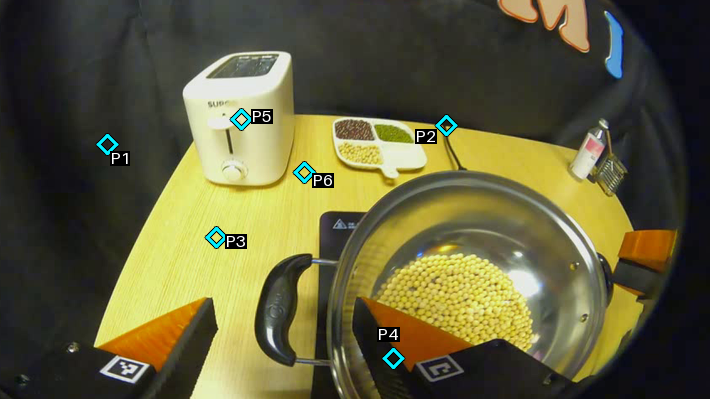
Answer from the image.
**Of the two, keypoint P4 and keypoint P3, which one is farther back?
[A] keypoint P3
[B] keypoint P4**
A

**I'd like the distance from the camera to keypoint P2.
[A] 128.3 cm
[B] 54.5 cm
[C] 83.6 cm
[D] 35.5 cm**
B

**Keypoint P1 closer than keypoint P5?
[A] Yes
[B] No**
B

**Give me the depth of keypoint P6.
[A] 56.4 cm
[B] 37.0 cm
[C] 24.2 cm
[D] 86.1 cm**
B

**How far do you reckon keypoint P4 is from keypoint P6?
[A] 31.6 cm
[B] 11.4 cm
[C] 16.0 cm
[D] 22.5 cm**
A

